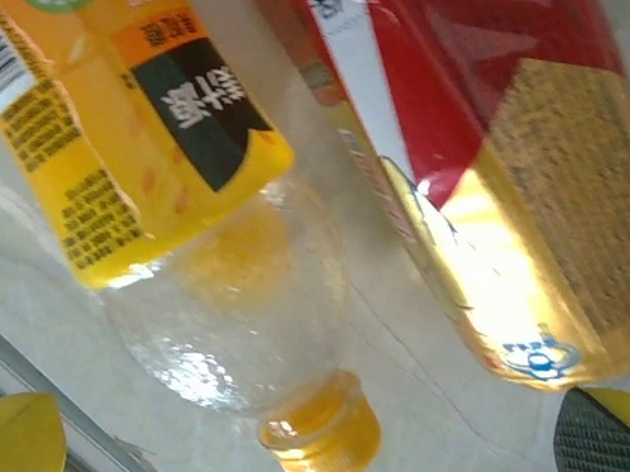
If you push the orange-labelled bottle seen at x=98, y=32 sideways from its right side, as seen from the camera, does it move toward the gripper or away from the gripper? Return JSON. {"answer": "away from the gripper"}
If you extend the line from the orange-labelled bottle seen at x=98, y=32 through the red-and-gold-labelled bottle seen at x=489, y=136 beyond the red-and-gold-labelled bottle seen at x=489, y=136, does it keep heading left or right horizontally? Return JSON. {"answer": "right"}
If your eyes travel up the frame, which of the orange-labelled bottle seen at x=98, y=32 or the red-and-gold-labelled bottle seen at x=489, y=136 is the final one they meet? Return JSON. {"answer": "the orange-labelled bottle"}
